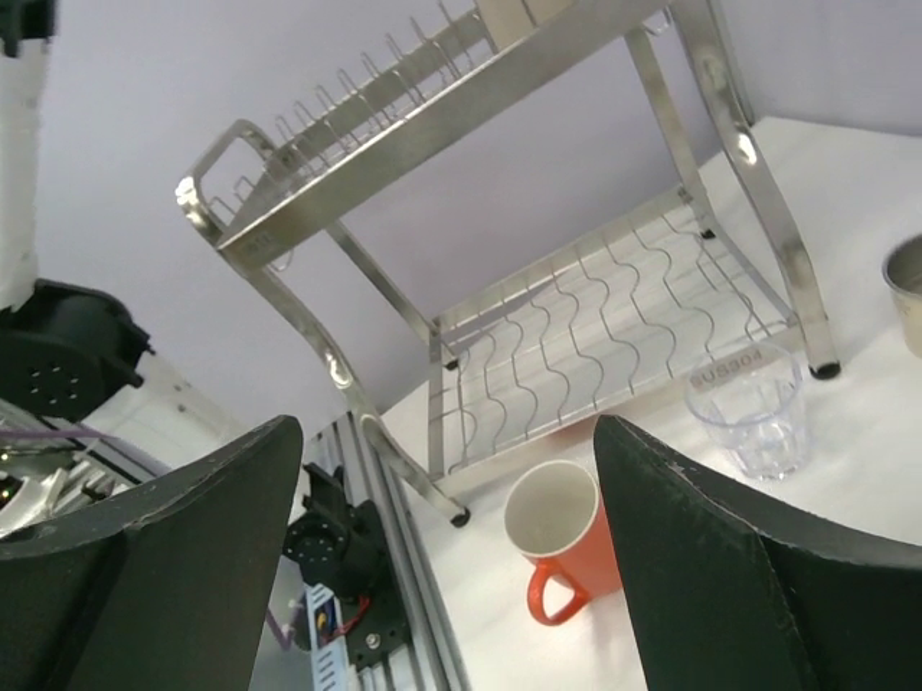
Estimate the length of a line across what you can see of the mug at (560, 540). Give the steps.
True size ≈ 11.6 cm
Opposite edges: (540, 465), (579, 610)
Size in pixels = sqrt((579 - 540)^2 + (610 - 465)^2) = 150 px
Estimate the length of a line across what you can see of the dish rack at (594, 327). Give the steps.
True size ≈ 39.7 cm
Opposite edges: (294, 327), (755, 141)
Size in pixels = sqrt((755 - 294)^2 + (327 - 141)^2) = 497 px
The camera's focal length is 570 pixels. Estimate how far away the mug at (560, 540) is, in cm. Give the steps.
Depth = focal length * true size / size in pixels = 570 * 11.6 / 150 = 44.1 cm
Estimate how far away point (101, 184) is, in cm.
65.3
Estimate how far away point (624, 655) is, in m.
0.427
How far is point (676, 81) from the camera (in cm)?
79.7
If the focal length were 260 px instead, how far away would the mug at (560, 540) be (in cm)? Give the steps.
Depth = focal length * true size / size in pixels = 260 * 11.6 / 150 = 20.1 cm
